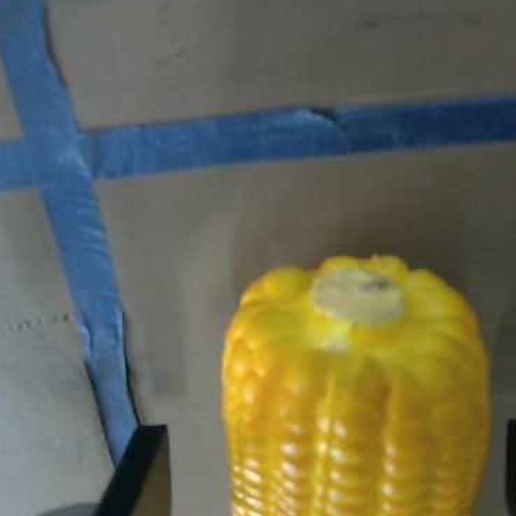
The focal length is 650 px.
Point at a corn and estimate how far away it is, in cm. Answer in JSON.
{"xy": [356, 392], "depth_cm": 10.2}
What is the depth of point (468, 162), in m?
0.131
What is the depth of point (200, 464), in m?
0.170
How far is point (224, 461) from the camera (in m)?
0.170
